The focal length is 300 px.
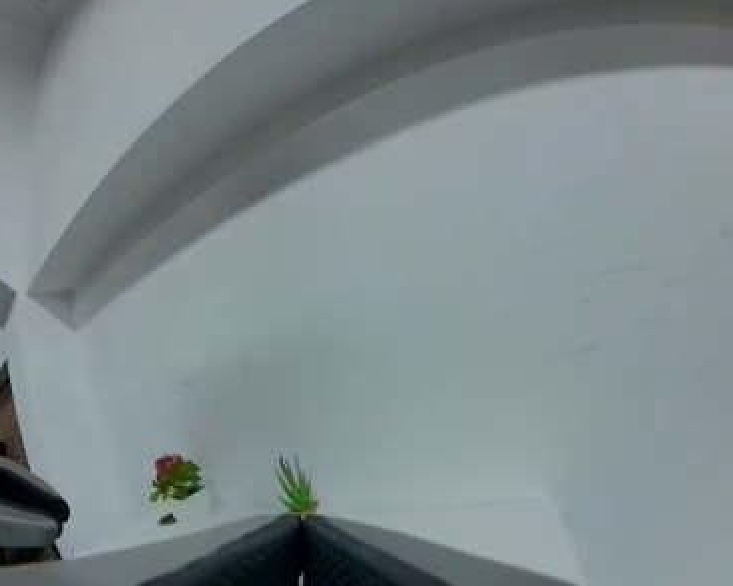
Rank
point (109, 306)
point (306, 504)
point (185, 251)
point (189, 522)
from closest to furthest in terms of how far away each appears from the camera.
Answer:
point (306, 504) < point (189, 522) < point (185, 251) < point (109, 306)

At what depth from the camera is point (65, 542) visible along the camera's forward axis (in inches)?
19.25

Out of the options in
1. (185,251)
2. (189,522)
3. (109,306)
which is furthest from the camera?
(109,306)

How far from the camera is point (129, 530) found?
392mm

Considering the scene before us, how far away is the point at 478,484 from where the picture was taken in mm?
387

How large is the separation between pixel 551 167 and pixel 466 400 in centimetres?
34.8

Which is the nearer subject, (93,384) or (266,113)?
(266,113)

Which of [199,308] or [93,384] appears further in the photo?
[93,384]

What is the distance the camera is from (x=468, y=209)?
1.444 feet

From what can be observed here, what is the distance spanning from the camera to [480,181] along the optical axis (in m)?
0.44

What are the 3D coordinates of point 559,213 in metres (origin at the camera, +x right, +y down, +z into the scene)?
(0.263, -0.116, 0.404)

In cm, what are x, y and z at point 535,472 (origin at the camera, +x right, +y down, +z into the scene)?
(25.3, 23.9, 36.8)

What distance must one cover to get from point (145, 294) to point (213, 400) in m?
0.34

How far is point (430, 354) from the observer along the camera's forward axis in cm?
43.2

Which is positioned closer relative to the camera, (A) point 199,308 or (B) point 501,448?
(B) point 501,448

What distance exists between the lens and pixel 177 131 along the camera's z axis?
1.593 ft

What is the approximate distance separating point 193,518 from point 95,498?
594 millimetres

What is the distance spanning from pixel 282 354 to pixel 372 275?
8.04 inches

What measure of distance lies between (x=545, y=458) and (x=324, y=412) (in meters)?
0.34

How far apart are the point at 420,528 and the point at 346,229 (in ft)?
1.52

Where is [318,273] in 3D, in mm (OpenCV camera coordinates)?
(-77, -32, 498)

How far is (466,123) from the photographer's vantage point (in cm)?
45.3

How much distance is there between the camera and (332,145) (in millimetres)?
515
